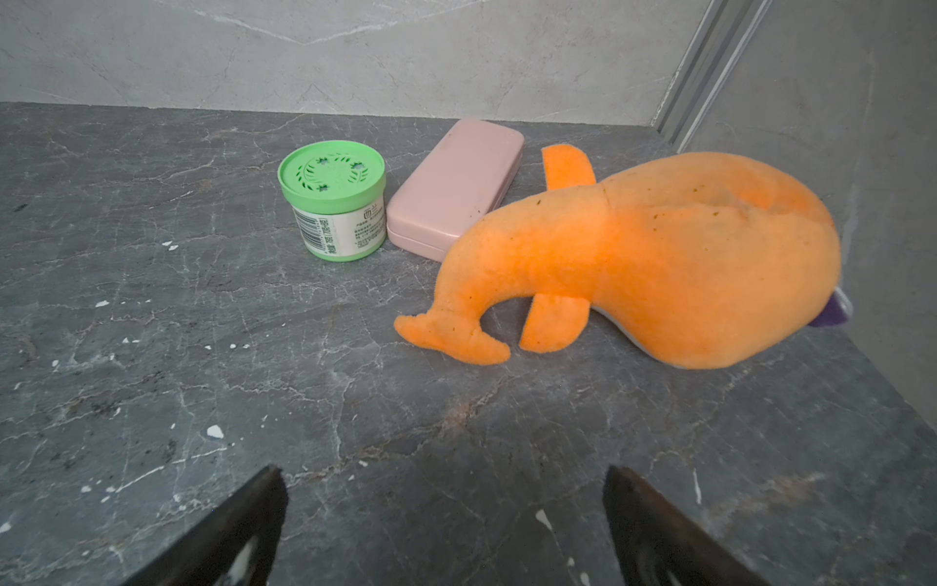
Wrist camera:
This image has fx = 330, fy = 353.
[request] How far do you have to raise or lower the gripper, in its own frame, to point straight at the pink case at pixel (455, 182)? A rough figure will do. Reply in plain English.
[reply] The up/down offset of the pink case at pixel (455, 182) from the tool axis, in the gripper's own frame, is 5 centimetres up.
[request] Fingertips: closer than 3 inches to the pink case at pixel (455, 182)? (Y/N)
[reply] N
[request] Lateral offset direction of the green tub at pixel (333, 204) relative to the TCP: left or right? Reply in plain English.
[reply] In the photo, the green tub at pixel (333, 204) is found to the left of the gripper.
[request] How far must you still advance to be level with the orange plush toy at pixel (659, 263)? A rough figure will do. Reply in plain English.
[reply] Looking down the gripper's axis, the fingertips are behind the orange plush toy at pixel (659, 263) by 9 centimetres.
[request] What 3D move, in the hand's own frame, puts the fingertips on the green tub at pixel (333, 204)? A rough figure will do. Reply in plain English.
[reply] Measured from the fingertips in the end effector's frame, the green tub at pixel (333, 204) lies 7 centimetres left, 4 centimetres up and 13 centimetres forward.
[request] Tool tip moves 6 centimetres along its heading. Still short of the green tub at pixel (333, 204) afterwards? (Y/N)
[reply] Y
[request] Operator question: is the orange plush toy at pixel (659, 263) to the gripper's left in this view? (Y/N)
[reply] N
